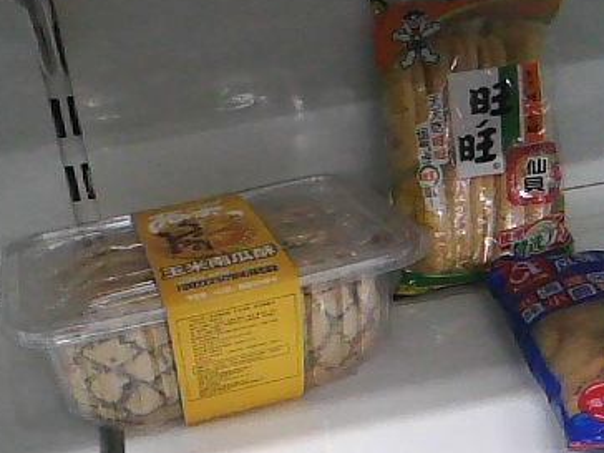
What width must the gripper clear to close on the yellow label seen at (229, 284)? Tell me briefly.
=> 3 in, roughly.
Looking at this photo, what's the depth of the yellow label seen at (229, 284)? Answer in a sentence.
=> The yellow label seen at (229, 284) sits about 18 in away.
